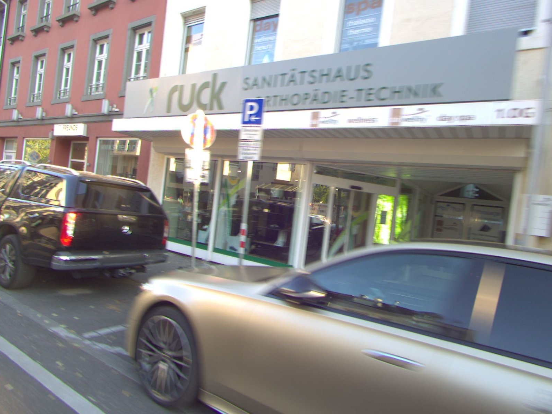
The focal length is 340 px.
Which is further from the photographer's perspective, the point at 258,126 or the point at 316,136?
the point at 316,136

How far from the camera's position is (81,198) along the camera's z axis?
4620mm

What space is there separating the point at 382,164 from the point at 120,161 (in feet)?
54.4

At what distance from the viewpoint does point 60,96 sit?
45.3ft

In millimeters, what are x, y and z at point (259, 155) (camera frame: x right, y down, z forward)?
(-255, -798, 5500)

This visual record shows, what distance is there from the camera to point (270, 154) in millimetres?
7218

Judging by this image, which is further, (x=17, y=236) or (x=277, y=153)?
(x=277, y=153)

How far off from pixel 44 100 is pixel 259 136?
12835 mm

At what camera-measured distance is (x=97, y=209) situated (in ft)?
15.5

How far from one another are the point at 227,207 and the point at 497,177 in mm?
5627

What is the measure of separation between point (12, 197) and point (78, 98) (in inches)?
353

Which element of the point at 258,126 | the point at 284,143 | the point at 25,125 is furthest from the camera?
the point at 25,125

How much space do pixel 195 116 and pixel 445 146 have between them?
419 centimetres

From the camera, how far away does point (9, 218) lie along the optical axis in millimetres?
4883

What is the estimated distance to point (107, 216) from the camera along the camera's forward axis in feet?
15.6

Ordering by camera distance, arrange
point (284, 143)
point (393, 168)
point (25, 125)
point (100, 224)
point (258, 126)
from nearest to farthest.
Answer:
1. point (100, 224)
2. point (258, 126)
3. point (393, 168)
4. point (284, 143)
5. point (25, 125)

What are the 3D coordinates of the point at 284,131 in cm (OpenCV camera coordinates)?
(17, -129, 612)

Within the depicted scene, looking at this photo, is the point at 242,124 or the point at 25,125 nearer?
the point at 242,124

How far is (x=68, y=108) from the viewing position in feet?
41.0

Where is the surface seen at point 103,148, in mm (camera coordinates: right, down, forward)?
(-5898, -1920, 12001)

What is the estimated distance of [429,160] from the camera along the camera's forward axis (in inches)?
214

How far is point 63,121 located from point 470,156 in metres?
13.6

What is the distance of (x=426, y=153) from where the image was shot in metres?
5.42
